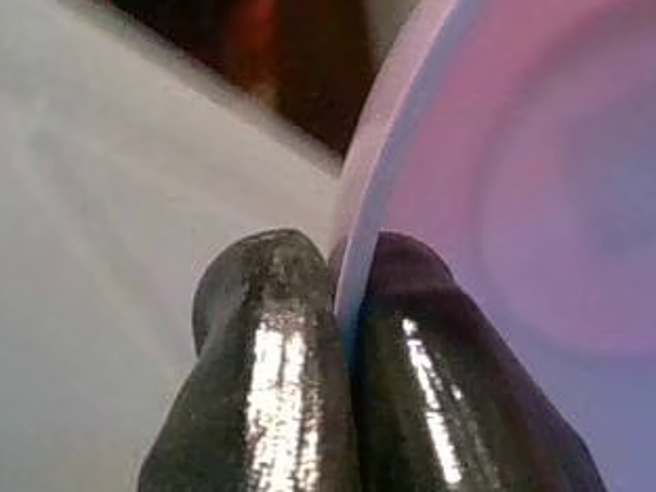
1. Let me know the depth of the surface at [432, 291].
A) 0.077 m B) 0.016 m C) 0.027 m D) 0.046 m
A
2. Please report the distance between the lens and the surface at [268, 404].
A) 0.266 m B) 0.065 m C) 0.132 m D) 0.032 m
B
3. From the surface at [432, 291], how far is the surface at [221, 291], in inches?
0.7 in
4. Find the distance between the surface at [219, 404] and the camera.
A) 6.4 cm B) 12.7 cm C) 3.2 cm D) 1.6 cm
A
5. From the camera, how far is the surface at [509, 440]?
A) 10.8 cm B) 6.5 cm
B
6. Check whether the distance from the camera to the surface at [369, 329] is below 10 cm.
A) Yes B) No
A
